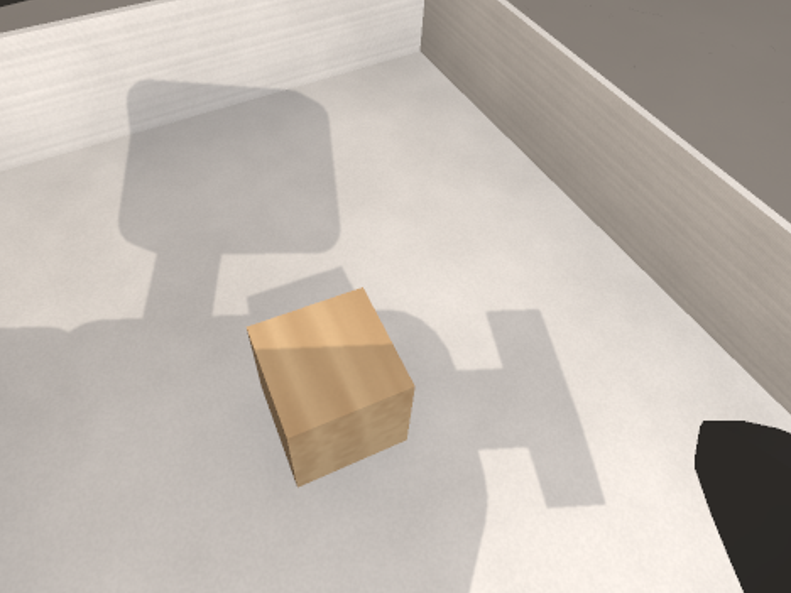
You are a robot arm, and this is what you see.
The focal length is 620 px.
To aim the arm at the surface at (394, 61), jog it 0.007 m right and 0.048 m up.
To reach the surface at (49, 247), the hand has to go left.
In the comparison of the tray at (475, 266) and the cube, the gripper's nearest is the cube.
